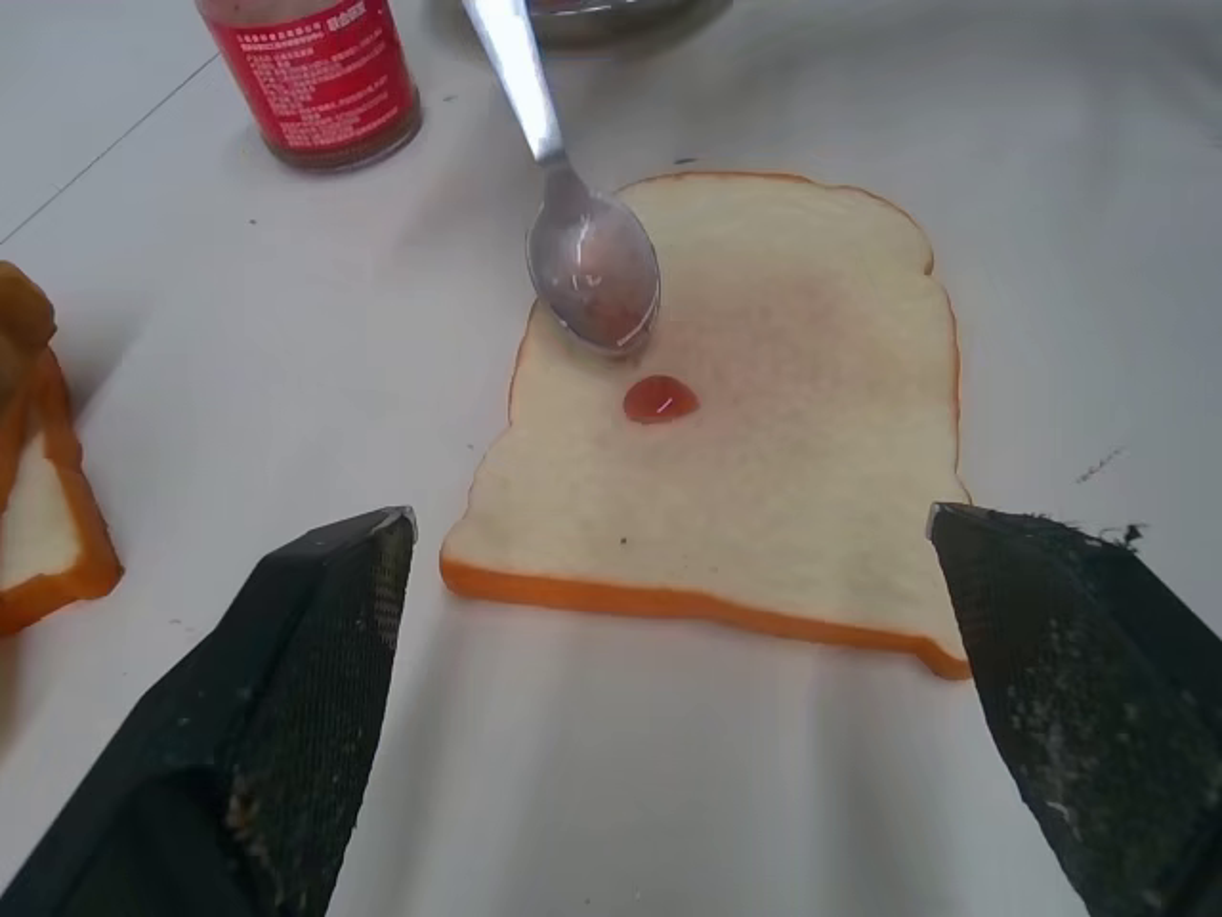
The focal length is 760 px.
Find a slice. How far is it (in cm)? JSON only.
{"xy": [766, 511], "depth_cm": 15.3}
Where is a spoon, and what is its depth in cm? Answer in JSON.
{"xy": [592, 262], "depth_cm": 16.6}
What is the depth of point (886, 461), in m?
0.158
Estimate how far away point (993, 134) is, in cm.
23.1
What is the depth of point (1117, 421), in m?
0.167
